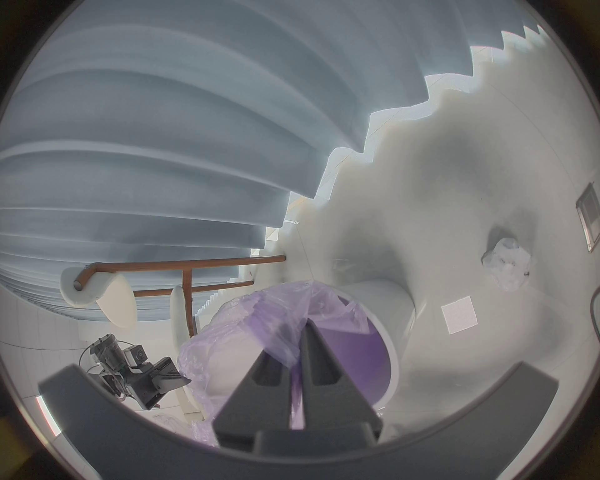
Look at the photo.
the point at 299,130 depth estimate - 36.1 centimetres.
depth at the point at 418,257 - 32.2 centimetres.
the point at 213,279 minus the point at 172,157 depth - 63.1 centimetres.
